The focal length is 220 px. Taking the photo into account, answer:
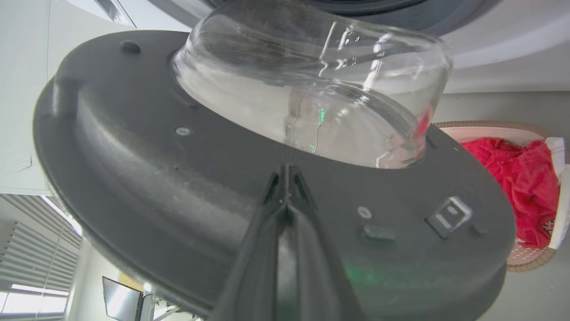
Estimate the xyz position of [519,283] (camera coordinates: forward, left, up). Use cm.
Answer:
(40.7, -47.4, -25.1)

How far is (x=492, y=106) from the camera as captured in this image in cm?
42.7

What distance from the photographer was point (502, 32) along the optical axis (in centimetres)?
23.7

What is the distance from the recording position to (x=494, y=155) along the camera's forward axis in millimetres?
384

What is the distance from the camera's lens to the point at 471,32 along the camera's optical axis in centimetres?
25.3

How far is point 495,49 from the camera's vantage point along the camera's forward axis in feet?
0.869

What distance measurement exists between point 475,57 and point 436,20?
110mm

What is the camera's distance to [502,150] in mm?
366

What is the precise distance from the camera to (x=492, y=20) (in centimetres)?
22.4

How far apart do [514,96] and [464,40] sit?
0.244 m

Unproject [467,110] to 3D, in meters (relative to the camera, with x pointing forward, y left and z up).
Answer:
(0.460, -0.398, 0.102)

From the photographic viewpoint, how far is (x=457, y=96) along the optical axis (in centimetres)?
47.4

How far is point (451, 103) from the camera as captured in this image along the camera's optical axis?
48.5cm

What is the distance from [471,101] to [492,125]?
12.6 centimetres

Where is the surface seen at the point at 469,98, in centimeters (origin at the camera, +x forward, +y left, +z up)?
(45.4, -39.9, 12.7)
